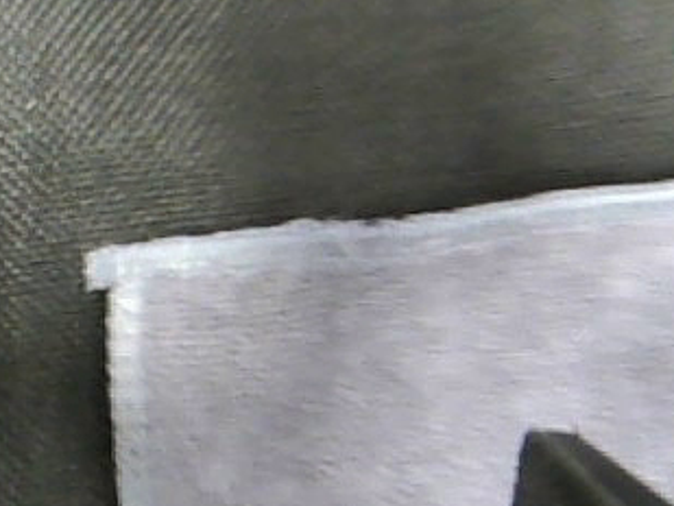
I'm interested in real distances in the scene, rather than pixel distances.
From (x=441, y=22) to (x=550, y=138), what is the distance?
0.03 meters

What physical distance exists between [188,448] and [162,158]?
0.151 ft

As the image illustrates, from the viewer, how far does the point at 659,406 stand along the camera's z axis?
176 millimetres

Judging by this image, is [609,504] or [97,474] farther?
[97,474]

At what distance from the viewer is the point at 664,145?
0.587 ft

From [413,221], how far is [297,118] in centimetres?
2.5

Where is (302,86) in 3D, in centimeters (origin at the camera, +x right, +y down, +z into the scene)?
(-0.6, -2.7, 17.3)

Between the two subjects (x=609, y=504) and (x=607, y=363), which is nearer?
(x=609, y=504)

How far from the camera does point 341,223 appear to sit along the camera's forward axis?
0.17 m

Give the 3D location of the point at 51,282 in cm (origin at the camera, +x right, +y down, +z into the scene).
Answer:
(-4.5, 0.5, 16.7)

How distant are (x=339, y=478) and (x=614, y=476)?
0.222 feet

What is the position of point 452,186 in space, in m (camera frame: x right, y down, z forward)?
(0.018, -0.011, 0.175)

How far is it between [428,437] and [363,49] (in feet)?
0.20

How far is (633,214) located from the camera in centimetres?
17.7

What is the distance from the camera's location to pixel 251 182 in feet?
0.56

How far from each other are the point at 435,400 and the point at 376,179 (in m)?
0.04

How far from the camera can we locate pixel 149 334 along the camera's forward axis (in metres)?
0.17

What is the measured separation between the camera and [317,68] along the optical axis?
173 mm

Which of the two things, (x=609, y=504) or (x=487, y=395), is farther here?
(x=487, y=395)

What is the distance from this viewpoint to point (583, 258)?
176 millimetres

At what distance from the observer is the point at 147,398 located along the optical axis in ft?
0.55
